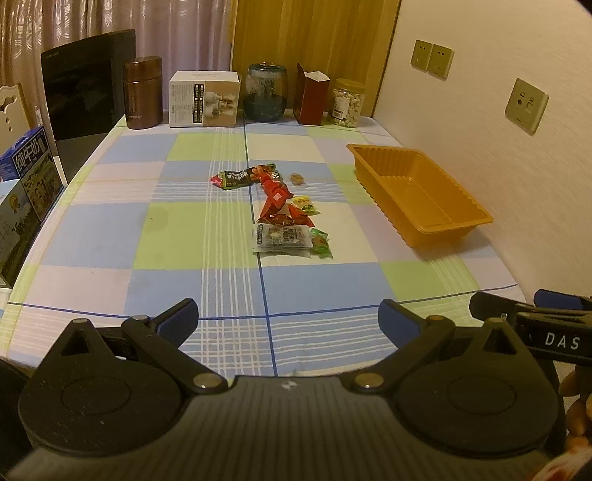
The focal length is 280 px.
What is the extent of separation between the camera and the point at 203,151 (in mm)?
590

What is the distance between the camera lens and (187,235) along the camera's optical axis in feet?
1.301

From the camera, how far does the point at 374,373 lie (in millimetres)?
63

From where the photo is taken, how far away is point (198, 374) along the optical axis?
2.46 inches

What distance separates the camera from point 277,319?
0.317m

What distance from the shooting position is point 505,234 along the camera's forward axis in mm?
435

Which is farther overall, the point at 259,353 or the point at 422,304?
the point at 422,304

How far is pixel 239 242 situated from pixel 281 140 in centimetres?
36.9

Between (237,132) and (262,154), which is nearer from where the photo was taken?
(262,154)

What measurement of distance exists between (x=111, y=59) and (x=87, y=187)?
57.9 centimetres

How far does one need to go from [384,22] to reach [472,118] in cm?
47.7

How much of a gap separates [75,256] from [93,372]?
0.383 meters

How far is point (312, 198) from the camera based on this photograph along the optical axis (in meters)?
0.503

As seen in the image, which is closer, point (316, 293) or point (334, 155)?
point (316, 293)

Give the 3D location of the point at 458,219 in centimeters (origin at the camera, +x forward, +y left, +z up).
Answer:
(49.5, -35.4, 3.2)

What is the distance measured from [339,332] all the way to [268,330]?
84 mm

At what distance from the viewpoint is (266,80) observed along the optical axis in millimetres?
664

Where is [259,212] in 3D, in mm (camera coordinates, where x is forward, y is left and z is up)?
(459, 47, 36)

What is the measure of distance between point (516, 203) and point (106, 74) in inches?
48.17

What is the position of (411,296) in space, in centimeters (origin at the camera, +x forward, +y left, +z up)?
(36.1, -17.7, -8.8)

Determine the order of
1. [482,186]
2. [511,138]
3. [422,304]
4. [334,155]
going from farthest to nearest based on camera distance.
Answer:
[334,155] > [482,186] > [511,138] > [422,304]

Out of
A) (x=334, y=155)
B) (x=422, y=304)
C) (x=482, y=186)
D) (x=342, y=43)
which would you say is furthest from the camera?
(x=342, y=43)

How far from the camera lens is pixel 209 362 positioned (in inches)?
10.49
